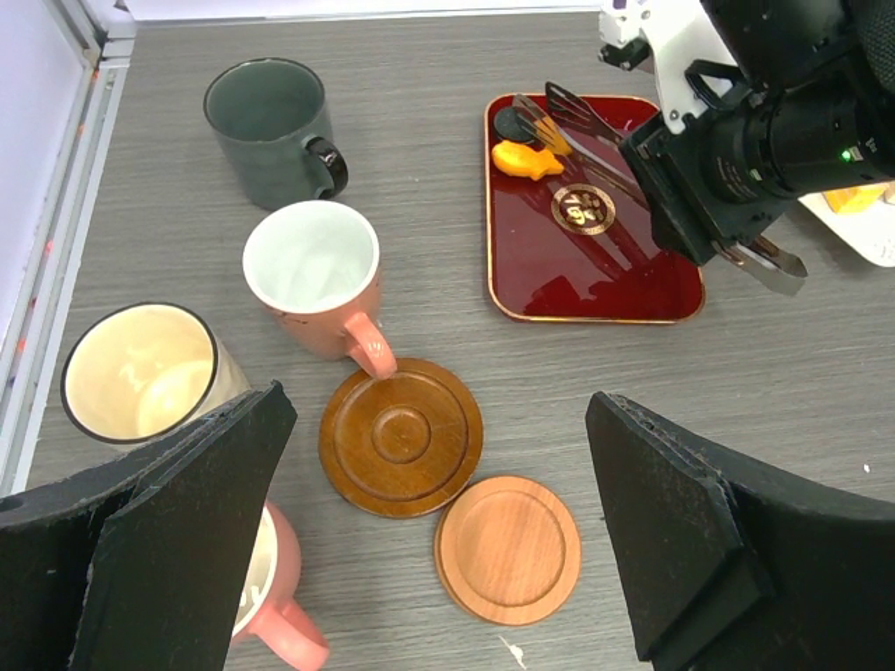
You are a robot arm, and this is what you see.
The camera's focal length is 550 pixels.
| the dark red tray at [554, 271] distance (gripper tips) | 12.5 in. |
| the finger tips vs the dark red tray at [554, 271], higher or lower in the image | Lower. |
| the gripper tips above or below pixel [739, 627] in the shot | Above. |
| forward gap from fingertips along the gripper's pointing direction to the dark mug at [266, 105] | 13.9 in. |
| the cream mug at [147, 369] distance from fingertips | 11.2 in. |
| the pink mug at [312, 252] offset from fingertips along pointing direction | 8.0 in. |
